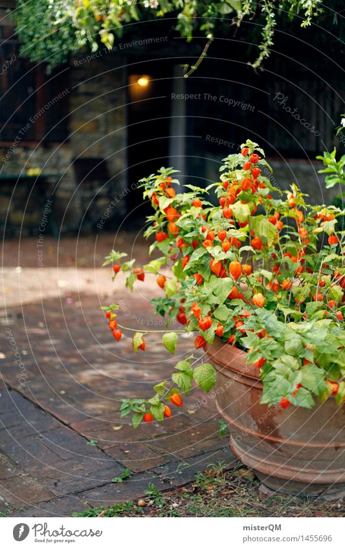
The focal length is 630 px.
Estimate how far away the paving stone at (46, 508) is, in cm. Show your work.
Endpoints: (8, 510), (89, 505)
Physical size ≈ 31.5 cm
Size in pixels = sqrt((89 - 8)^2 + (510 - 505)^2) = 81 px
Distance from the camera = focal length * physical size / size in pixels = 630 * 31.5 / 81 = 245.0 cm
